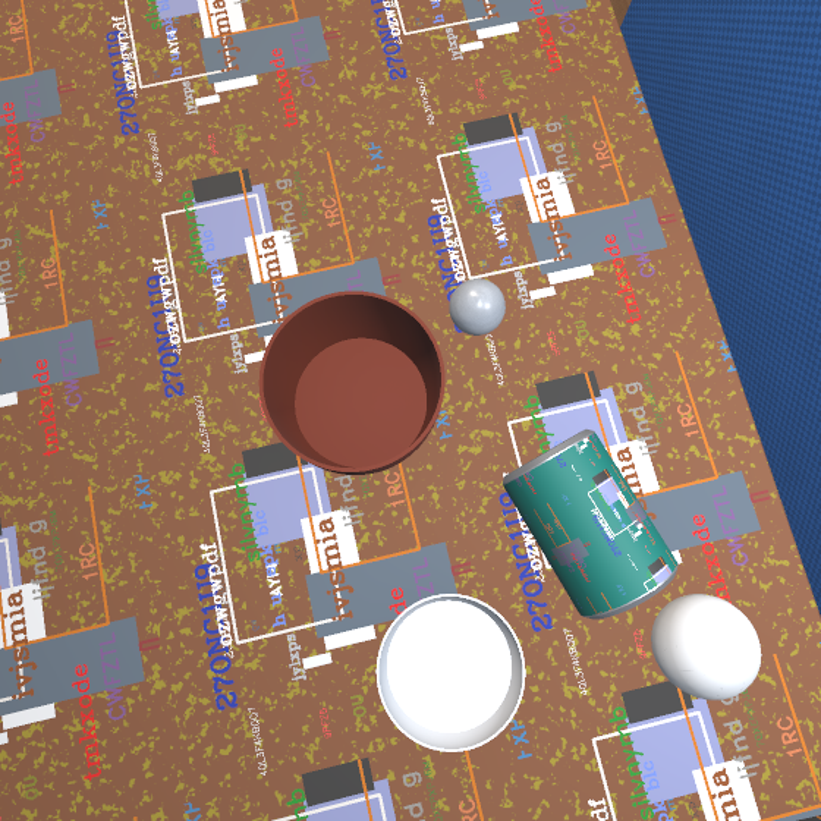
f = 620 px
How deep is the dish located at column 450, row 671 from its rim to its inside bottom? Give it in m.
roughly 0.017 meters
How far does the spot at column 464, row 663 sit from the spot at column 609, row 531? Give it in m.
roughly 0.144 meters
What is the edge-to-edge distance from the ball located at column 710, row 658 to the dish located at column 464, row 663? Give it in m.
roughly 0.087 meters
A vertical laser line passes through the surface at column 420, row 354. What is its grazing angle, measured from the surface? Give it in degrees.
roughly 8°
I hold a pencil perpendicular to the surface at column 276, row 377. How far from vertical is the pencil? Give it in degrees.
roughly 87°
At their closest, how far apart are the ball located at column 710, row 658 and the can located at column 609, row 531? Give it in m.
roughly 0.021 meters
